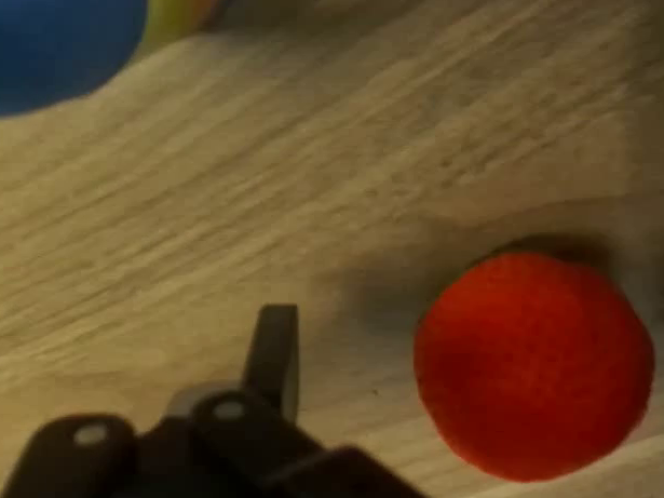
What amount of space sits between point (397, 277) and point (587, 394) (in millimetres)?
55

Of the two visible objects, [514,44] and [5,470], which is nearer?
[514,44]

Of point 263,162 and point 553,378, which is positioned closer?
point 553,378

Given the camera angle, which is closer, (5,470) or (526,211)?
(526,211)

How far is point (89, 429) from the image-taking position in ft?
0.36

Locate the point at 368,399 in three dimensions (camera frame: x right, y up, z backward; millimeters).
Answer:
(9, -37, -195)

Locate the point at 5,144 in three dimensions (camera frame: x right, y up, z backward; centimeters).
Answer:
(-7.4, 2.4, -18.1)

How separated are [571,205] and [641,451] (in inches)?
2.62

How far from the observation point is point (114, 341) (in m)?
0.20

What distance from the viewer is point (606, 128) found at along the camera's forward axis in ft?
0.51

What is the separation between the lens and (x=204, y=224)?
18.2 centimetres

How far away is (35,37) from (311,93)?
8.0cm

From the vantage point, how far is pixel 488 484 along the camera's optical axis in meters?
0.20

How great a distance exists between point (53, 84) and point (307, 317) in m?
0.10

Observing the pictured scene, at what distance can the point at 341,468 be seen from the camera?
96 mm

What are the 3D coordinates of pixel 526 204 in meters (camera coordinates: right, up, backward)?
(0.041, 0.009, -0.166)

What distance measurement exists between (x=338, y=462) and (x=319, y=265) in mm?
87

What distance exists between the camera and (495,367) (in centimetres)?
13.9

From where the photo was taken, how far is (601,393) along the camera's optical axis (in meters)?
0.14

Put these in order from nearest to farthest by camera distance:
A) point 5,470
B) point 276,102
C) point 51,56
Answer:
point 51,56 → point 276,102 → point 5,470

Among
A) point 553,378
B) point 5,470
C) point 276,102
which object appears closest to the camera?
point 553,378

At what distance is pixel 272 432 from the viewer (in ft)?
0.37

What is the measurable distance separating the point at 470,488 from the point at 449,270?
6.3 cm
